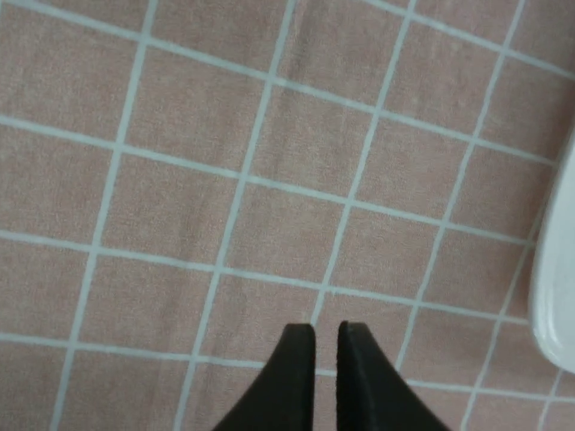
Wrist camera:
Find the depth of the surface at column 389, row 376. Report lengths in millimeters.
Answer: 90 mm
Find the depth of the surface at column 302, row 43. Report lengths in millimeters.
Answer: 212 mm
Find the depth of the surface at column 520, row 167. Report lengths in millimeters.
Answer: 247 mm
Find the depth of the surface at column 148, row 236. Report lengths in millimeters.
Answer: 212 mm
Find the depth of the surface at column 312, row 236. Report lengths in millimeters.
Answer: 229 mm
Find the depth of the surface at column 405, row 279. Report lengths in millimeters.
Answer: 244 mm
